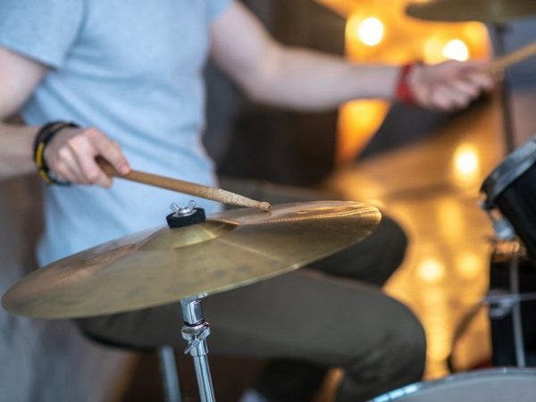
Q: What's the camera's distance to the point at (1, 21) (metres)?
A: 1.72m
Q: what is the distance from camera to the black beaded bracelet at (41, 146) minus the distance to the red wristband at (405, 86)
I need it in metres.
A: -0.42m
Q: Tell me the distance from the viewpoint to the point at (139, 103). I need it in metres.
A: 1.85m
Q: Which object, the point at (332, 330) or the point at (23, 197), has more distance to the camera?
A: the point at (23, 197)
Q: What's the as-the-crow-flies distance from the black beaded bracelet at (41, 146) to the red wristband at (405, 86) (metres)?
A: 0.64m
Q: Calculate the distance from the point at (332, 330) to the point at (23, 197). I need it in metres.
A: 0.56m
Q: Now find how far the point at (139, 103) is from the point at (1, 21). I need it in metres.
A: 0.23m
